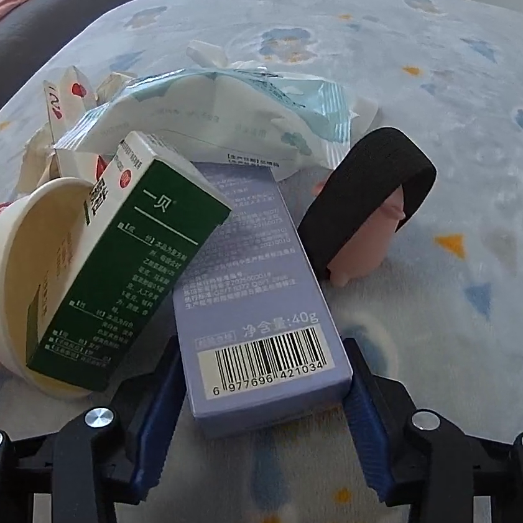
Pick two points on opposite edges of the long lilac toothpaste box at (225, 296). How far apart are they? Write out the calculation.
Actual size ≈ 4.3 cm
Edges: (175, 311), (312, 271)
Apparent size = √((312 − 175)² + (311 − 271)²) = 143 px
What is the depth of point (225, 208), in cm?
11.1
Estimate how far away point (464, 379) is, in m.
0.12
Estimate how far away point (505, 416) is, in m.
0.11
